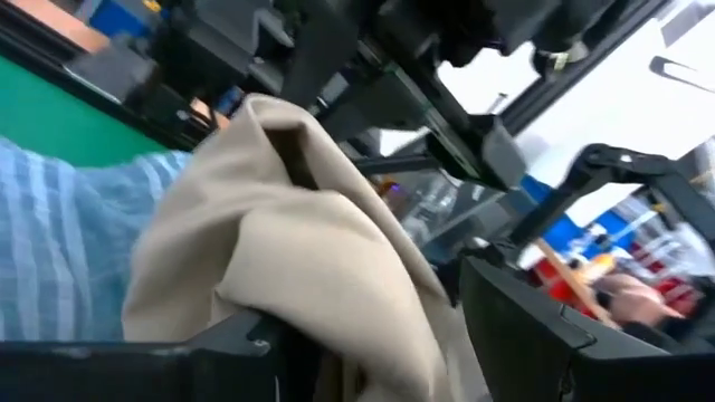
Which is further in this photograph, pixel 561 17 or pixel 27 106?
pixel 27 106

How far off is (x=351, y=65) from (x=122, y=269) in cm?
19.2

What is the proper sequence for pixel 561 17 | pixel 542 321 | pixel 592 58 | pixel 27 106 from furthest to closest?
pixel 592 58 → pixel 27 106 → pixel 561 17 → pixel 542 321

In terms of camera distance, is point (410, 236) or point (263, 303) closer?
point (263, 303)

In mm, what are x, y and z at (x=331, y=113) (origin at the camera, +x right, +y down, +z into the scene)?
(-13, -41, 162)

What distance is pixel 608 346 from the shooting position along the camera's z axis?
2.18 inches

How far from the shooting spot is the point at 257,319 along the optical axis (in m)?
0.065

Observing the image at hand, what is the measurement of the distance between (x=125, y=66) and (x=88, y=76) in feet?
0.206

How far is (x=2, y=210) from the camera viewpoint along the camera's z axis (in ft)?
0.670

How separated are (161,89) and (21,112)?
120mm

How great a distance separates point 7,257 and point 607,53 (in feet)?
1.979

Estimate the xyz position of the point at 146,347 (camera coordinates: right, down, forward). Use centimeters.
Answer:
(-2.2, 1.4, 3.6)

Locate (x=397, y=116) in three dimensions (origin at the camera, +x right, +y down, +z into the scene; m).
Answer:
(0.016, -0.040, 0.162)

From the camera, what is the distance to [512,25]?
0.121 metres

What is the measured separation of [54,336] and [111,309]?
0.034 m

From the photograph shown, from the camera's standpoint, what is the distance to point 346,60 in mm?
151

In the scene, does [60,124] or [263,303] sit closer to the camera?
[263,303]

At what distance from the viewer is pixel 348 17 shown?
144 mm

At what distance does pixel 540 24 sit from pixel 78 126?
404mm

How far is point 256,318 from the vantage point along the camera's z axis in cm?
6.5

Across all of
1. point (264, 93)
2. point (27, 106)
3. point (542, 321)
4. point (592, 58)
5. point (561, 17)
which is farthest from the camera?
point (264, 93)

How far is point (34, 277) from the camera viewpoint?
18.5 cm

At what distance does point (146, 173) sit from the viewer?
1.005ft
